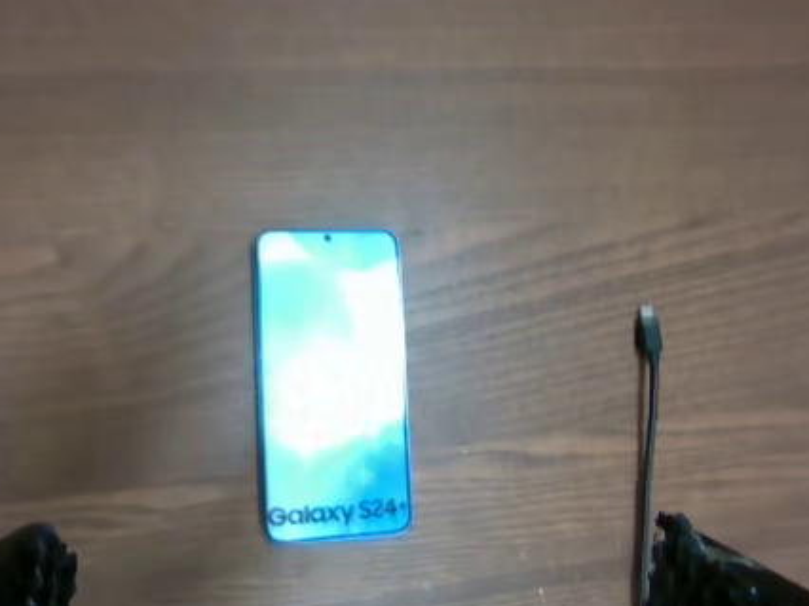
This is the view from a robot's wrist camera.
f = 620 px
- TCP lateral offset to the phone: 17 mm to the left
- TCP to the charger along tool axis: 248 mm
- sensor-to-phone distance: 316 mm
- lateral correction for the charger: 163 mm to the right
